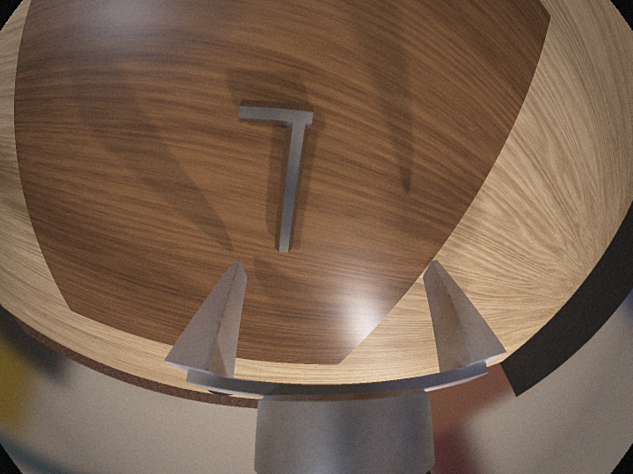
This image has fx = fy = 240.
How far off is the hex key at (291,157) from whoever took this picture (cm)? About 9.2 cm
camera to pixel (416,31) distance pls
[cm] About 6.8 cm
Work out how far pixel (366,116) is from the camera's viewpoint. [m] About 0.092 m
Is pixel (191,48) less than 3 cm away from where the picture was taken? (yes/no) No
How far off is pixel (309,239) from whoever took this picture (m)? About 0.128 m
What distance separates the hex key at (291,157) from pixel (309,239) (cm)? About 5.0 cm
